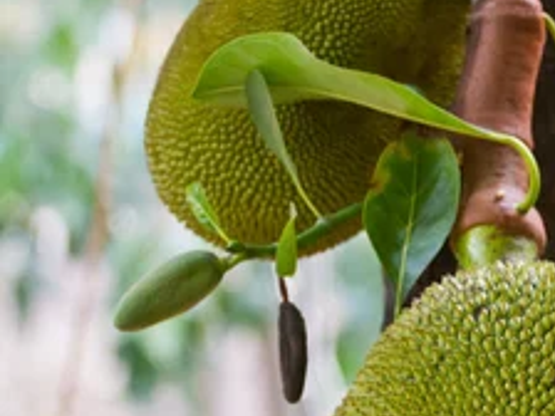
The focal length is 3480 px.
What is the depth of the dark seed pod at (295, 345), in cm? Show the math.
Endpoints: (291, 302), (295, 404)
True span: about 5.4 cm
Apparent span = sqrt((295 - 291)^2 + (404 - 302)^2) = 102 px
Depth = focal length * true span / apparent span = 3480 * 5.4 / 102 = 184.2 cm
